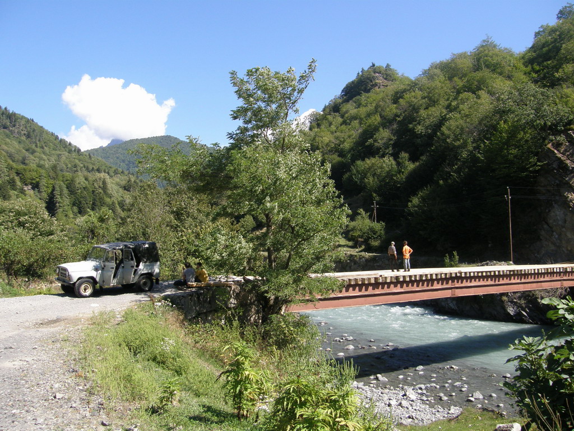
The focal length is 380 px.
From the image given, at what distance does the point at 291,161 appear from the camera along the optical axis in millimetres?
15031

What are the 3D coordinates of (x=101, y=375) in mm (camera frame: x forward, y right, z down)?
(7164, -3450, 2980)

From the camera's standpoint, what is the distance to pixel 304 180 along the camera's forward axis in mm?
14648

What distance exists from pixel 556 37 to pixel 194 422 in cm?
7108

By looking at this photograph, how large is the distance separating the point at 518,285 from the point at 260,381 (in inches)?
878

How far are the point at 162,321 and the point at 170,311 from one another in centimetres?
123

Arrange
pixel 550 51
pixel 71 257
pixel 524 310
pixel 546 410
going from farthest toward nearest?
1. pixel 550 51
2. pixel 524 310
3. pixel 71 257
4. pixel 546 410

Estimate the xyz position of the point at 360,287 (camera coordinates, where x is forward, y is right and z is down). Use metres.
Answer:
(17.28, 3.31, 3.24)

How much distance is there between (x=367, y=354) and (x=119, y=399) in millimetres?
14768

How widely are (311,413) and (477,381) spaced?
13.9 meters

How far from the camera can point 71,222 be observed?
69.8m

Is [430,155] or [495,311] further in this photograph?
[430,155]

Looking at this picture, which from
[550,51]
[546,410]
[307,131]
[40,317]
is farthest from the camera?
[550,51]

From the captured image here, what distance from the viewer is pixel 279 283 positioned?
43.0 ft

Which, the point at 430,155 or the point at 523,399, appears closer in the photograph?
the point at 523,399

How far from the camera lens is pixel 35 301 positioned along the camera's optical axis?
14438 mm

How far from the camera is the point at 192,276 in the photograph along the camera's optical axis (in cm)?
1594

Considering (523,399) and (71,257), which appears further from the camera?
(71,257)

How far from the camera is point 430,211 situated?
45000 millimetres

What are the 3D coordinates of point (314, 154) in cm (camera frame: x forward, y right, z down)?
(1596, 113, -252)

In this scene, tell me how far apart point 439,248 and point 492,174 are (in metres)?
10.3

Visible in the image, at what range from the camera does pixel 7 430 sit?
16.9 feet

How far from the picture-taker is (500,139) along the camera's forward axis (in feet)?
123
